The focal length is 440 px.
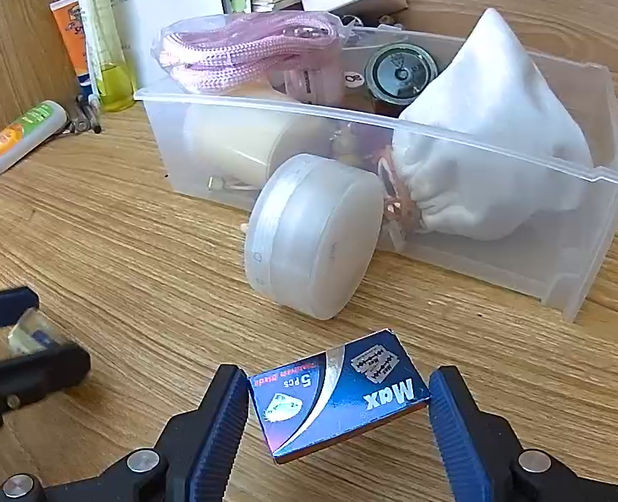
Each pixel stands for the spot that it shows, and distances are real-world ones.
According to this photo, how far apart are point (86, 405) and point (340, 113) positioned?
0.165m

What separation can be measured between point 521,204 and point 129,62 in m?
0.428

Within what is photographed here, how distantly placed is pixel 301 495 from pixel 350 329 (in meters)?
0.075

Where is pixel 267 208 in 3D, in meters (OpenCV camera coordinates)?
(-0.015, -0.015, 0.157)

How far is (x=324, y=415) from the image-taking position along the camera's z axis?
0.364 ft

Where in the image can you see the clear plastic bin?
(584,224)

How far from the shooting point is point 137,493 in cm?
6.6

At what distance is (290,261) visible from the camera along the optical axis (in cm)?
15.2

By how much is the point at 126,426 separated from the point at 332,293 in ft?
0.329

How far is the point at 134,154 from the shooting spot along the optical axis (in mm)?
332

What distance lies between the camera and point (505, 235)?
0.169 metres

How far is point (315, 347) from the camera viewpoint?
17.8 centimetres

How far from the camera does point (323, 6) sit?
33.5cm

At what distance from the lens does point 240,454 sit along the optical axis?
144 mm

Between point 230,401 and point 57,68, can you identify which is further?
point 57,68

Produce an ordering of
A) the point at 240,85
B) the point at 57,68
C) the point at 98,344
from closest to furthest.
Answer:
the point at 98,344 → the point at 240,85 → the point at 57,68

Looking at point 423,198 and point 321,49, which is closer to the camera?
point 423,198

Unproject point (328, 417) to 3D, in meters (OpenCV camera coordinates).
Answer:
(0.005, 0.044, 0.110)
